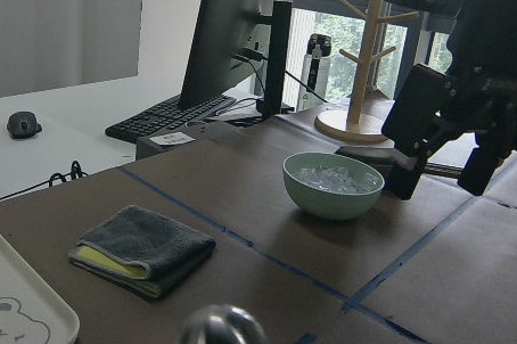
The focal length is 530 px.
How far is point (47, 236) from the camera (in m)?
0.62
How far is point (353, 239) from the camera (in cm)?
66.7
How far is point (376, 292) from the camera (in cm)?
56.9
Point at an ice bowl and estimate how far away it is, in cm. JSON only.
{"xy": [334, 186], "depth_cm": 72.1}
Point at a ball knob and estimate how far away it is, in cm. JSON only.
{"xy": [222, 337], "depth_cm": 14.7}
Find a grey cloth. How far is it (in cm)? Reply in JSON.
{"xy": [139, 237], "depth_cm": 61.2}
